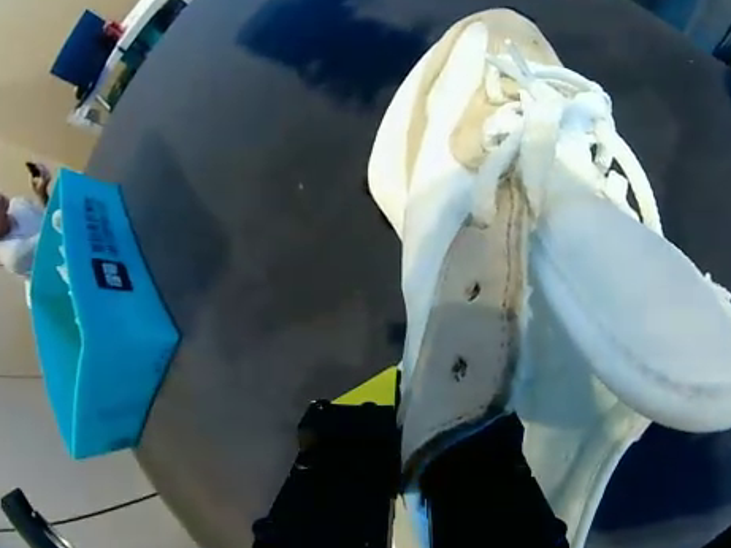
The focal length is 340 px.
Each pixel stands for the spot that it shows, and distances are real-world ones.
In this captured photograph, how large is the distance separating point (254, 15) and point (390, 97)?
1.112 feet

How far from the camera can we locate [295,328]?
0.30 metres

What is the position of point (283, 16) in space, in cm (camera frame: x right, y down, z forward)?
(-13.4, -36.0, 36.7)

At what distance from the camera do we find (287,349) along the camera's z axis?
307mm

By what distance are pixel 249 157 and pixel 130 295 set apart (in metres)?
0.23

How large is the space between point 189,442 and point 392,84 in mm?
497

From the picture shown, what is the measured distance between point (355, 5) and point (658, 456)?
22.49 inches

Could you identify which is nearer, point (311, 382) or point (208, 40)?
point (311, 382)

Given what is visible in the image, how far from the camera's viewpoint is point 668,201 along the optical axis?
0.18 metres

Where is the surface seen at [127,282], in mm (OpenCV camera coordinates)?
(-317, 20, 363)

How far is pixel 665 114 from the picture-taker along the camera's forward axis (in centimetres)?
17.8

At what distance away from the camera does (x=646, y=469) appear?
16.6cm

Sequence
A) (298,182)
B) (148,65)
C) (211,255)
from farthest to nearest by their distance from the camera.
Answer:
(148,65)
(211,255)
(298,182)

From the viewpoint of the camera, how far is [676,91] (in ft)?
0.56

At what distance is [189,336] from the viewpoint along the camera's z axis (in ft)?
1.21

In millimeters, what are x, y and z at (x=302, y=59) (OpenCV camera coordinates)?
(-85, -252, 337)

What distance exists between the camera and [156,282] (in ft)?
1.33

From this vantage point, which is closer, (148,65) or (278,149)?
(278,149)

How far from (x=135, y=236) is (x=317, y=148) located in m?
0.35

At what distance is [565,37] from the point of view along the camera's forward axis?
0.22 meters

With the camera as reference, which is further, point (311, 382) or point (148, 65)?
point (148, 65)

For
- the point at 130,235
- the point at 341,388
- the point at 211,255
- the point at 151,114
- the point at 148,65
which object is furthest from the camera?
the point at 148,65

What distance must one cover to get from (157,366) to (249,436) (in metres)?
0.16
